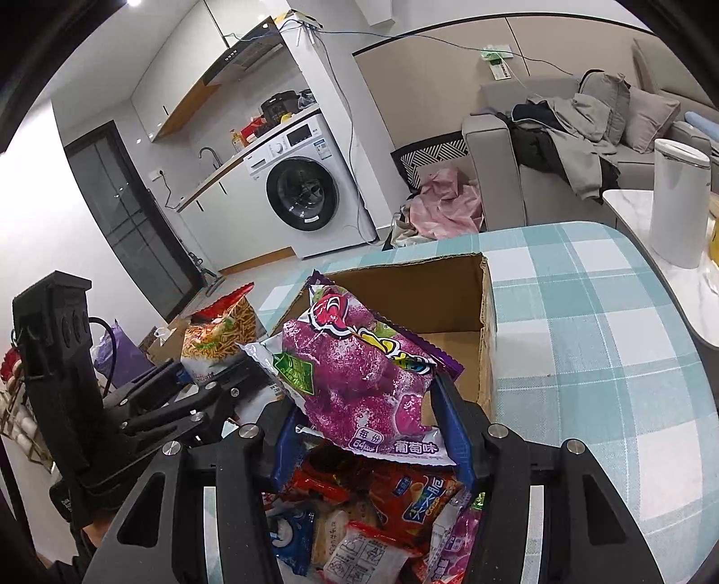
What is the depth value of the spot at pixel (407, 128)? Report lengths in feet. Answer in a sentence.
The z-distance from the camera to the spot at pixel (407, 128) is 6.7 feet.
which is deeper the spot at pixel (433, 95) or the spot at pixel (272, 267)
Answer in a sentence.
Seen from the camera, of the spot at pixel (433, 95) and the spot at pixel (272, 267) the further one is the spot at pixel (272, 267).
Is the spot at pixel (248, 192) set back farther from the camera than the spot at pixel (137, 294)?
Yes
